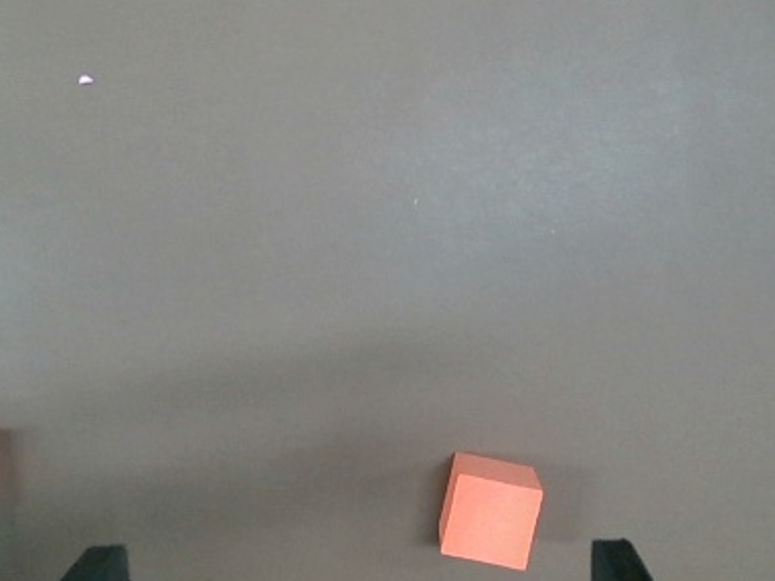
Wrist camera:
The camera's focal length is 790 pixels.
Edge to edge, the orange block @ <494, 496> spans 64 millimeters.
